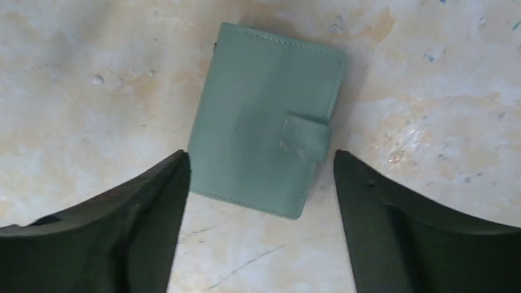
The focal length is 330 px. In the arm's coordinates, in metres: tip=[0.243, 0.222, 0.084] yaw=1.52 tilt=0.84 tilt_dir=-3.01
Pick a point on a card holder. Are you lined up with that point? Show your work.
Card holder: at (255, 108)
Spot straight below the gripper: (280, 142)
Offset right in the picture ≈ -0.015 m
Offset up in the picture ≈ 0.019 m
Picture right, in the arm's axes = (cos(yaw), sin(yaw)) = (cos(1.52), sin(1.52)) = (0.051, 0.999)
Picture up, in the arm's axes = (-sin(yaw), cos(yaw)) = (-0.999, 0.051)
Move = offset right · picture right + offset up · picture up = -0.015 · (0.051, 0.999) + 0.019 · (-0.999, 0.051) = (-0.020, -0.014) m
Goal = tip + move = (0.243, 0.222) + (-0.020, -0.014) = (0.223, 0.208) m
Length of the move = √((-0.020)² + (-0.014)²) = 0.024 m
Lined up (within 0.02 m)? 0.024 ≥ 0.02, so no
